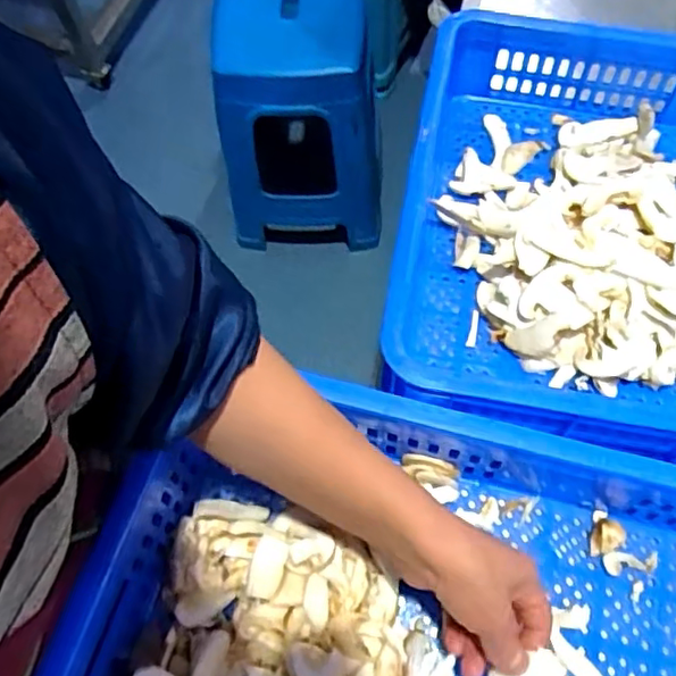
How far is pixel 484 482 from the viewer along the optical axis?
53.3 centimetres

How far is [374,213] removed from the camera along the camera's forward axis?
4.545ft

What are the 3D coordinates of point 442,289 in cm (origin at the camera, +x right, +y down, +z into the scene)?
(9.9, -4.6, 62.4)

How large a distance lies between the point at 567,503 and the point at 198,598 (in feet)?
0.952

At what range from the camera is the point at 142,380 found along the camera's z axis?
0.345 m

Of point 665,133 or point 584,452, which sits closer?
point 584,452

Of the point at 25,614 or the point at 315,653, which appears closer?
the point at 25,614

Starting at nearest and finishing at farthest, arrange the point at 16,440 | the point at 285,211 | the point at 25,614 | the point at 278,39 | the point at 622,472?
the point at 16,440 < the point at 25,614 < the point at 622,472 < the point at 278,39 < the point at 285,211

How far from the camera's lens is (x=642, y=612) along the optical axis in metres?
0.494

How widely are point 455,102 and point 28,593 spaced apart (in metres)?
0.627

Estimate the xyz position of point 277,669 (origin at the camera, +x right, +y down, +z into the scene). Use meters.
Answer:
(-0.040, 0.227, 0.464)

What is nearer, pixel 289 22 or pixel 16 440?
pixel 16 440

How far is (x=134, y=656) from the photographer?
490mm

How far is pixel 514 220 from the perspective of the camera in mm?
621

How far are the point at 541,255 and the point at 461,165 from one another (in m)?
0.146

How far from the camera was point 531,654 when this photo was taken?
1.403 feet

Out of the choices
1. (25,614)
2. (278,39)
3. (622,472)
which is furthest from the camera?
(278,39)

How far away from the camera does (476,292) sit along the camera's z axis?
2.016ft

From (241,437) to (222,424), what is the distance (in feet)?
0.046

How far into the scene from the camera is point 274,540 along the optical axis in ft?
1.642

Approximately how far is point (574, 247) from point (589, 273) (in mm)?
31

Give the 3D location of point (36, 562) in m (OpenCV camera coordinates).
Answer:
(-0.112, 0.084, 0.260)

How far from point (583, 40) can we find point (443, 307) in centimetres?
30.0
